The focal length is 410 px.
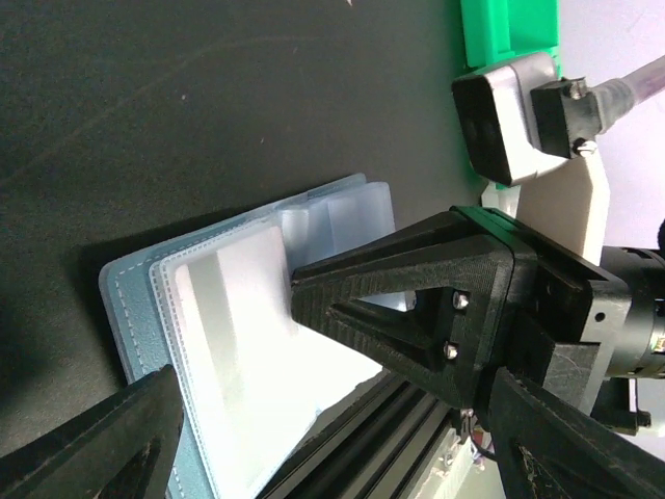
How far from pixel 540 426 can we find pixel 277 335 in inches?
4.07

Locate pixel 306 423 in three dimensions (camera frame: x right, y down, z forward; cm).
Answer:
(-1.2, 7.4, 17.6)

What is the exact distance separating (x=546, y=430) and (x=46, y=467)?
77 mm

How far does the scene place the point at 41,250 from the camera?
0.10 metres

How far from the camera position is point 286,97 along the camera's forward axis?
176mm

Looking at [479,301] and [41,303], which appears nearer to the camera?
[41,303]

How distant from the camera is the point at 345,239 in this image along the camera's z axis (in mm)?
191

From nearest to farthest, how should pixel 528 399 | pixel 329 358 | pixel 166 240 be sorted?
pixel 528 399 → pixel 166 240 → pixel 329 358

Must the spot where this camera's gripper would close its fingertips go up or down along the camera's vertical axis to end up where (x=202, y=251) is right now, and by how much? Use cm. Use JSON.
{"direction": "up", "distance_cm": 3.4}

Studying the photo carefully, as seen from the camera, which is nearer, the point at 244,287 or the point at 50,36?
the point at 50,36

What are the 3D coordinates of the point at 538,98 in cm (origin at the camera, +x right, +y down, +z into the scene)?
(6.6, -5.0, 13.0)

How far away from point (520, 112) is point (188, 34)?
0.11 meters

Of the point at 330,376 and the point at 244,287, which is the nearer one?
the point at 244,287

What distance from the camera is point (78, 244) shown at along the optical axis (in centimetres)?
10.5

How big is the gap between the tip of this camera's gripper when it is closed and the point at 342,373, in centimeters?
10.3

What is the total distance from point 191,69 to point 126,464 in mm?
117

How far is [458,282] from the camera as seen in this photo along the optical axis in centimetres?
14.2

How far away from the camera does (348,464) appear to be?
235 millimetres

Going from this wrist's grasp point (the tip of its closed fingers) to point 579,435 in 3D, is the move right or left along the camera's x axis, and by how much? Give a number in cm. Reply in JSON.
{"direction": "right", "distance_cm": 3.8}

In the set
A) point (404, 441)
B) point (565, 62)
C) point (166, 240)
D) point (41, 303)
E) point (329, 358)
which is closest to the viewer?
point (41, 303)

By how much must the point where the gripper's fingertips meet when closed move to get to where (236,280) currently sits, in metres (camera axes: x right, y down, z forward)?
(-0.033, -0.024, 0.042)

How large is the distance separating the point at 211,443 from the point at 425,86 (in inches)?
11.58

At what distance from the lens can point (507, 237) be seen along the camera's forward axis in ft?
0.50

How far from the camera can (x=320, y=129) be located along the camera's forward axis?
19.9 cm

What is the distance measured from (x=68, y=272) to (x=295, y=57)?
13.1 centimetres

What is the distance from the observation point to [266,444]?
0.15 meters

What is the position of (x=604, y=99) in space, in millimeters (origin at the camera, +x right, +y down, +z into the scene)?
(85, -48, 127)
